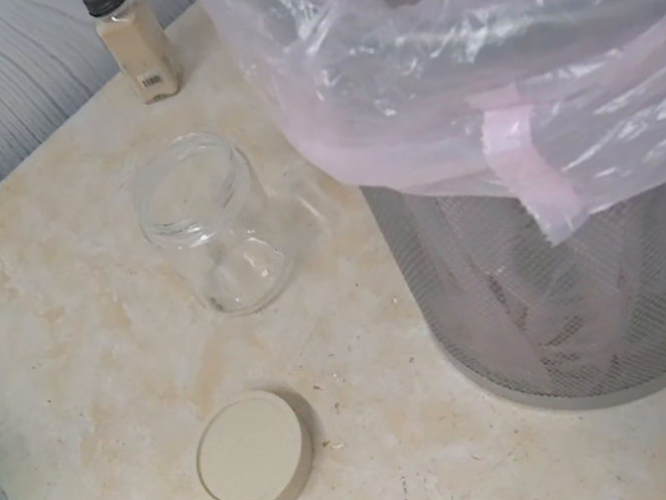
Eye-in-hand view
(1) What distance is the spot at (275, 390) from the camera at?
Solution: approximately 45.4 cm
(2) How far is the spot at (648, 94) from where the picture was taken?
Solution: approximately 17.4 cm
(3) Distance between the spot at (628, 96) and the spot at (527, 103) please
Solution: approximately 2.3 cm
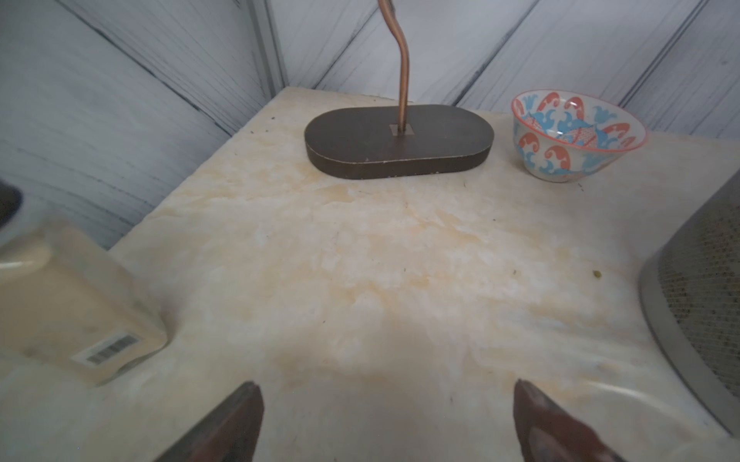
(4) What distance is the spot at (72, 321) from the camera at?
Solution: approximately 11.3 cm
(5) How far is the spot at (517, 77) from where the picture was taken?
Solution: approximately 35.5 cm
(6) Distance between the spot at (517, 77) and the spot at (495, 183) please
Solution: approximately 19.1 cm
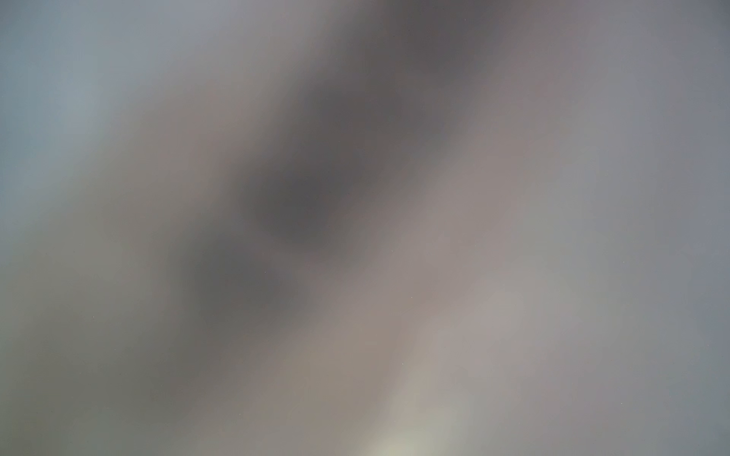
(7) What distance is the spot at (524, 439) from the camera at?
Solution: approximately 6.3 cm
